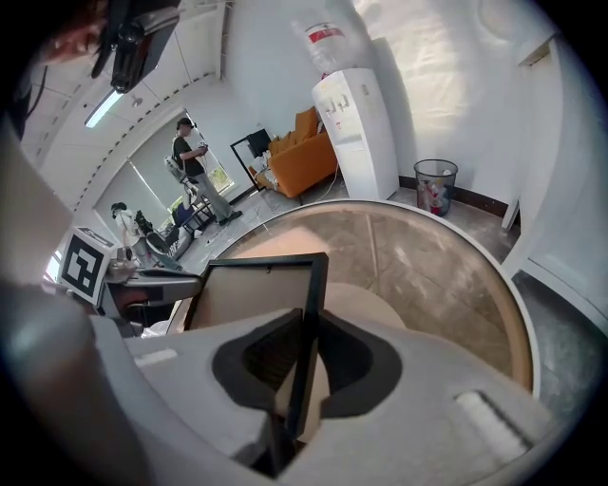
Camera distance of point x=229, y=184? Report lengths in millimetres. 3287 mm
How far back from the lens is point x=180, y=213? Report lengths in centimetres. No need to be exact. 281 cm
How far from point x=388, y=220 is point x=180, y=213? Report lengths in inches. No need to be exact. 165 in
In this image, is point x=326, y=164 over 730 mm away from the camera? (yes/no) yes
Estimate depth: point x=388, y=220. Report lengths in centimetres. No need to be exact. 24 cm
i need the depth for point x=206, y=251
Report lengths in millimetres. 1926 mm
